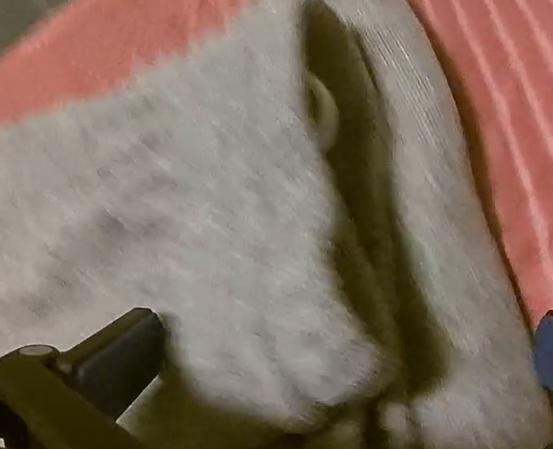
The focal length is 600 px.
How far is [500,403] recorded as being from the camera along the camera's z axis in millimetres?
124

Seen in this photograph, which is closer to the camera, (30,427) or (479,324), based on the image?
(30,427)

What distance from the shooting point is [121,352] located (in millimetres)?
115

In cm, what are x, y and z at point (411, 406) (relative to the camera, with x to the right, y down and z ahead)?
(3.0, 4.2, 13.2)

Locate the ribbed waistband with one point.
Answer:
(411, 78)

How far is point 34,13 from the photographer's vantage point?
1.21 meters

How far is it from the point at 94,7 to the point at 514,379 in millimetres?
482

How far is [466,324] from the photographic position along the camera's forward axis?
14.0 cm

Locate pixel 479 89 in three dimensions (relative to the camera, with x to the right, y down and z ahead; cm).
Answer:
(7.1, -4.8, 20.2)

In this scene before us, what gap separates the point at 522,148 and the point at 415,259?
0.06 meters

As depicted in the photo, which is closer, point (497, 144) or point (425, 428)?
point (425, 428)

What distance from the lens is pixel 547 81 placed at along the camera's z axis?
18.8cm

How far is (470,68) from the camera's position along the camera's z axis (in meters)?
0.21

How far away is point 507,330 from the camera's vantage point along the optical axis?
0.14 meters

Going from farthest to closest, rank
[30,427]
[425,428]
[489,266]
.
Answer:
[489,266] > [425,428] > [30,427]

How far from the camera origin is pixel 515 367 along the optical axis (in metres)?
0.13

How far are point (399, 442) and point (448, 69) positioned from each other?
143 mm

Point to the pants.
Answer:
[145, 209]

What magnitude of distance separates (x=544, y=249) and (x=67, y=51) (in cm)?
42.6
